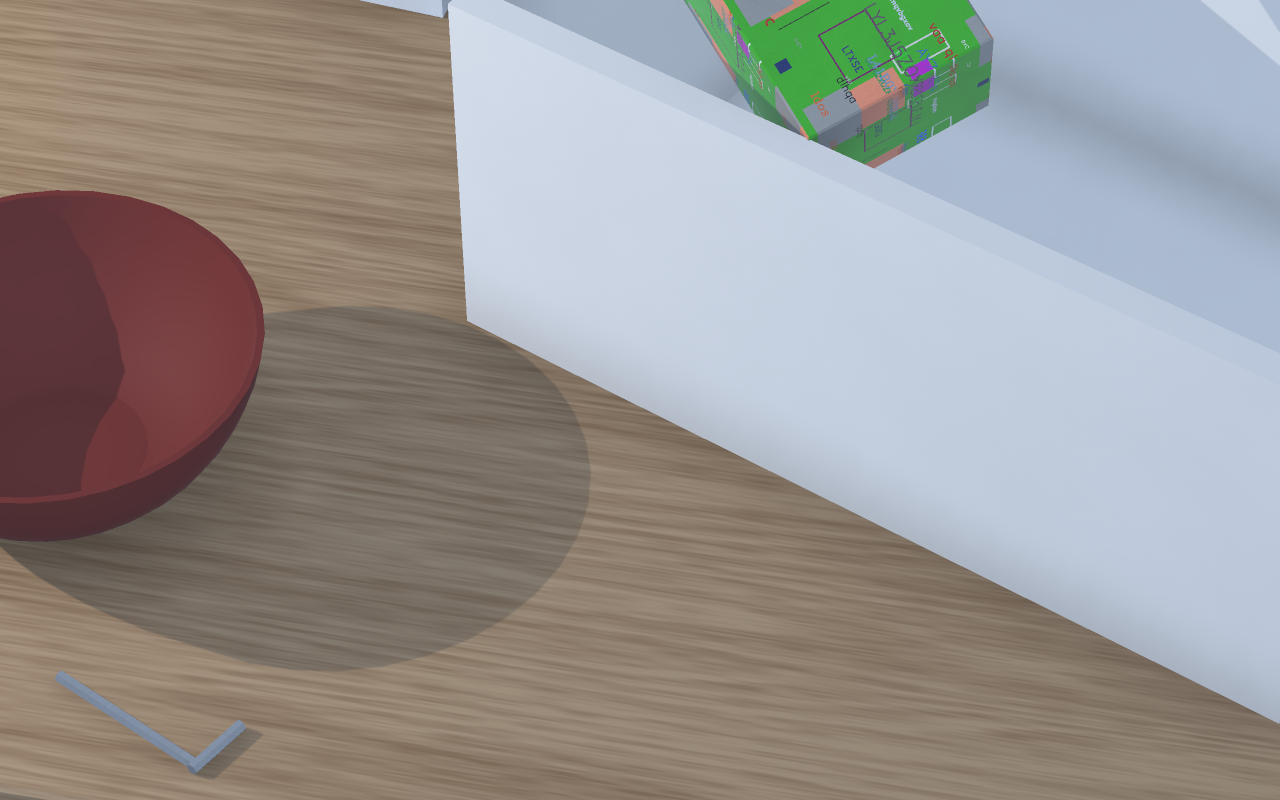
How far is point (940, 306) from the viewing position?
1545mm

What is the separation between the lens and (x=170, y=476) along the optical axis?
1.595 metres

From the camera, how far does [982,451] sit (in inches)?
62.27

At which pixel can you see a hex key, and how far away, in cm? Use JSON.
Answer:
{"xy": [150, 733], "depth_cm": 157.3}

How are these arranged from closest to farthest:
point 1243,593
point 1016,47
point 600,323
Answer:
point 1243,593 < point 600,323 < point 1016,47

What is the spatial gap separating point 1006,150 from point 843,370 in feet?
0.752

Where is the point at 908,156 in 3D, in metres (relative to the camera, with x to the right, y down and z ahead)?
(0.114, -0.104, 1.793)

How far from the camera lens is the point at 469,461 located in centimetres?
167.6

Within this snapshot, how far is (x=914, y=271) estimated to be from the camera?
60.68 inches

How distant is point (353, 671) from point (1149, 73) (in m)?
0.436

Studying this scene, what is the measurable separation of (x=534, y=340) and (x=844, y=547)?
164 millimetres

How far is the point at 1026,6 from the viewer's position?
70.35 inches

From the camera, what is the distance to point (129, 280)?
5.588 feet

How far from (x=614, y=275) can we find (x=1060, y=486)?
204 millimetres

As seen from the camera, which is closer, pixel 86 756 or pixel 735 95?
pixel 86 756

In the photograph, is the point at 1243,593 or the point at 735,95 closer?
the point at 1243,593

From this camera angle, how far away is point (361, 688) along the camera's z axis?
5.227ft

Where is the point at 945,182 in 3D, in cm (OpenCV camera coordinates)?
(12.9, -9.2, 178.2)
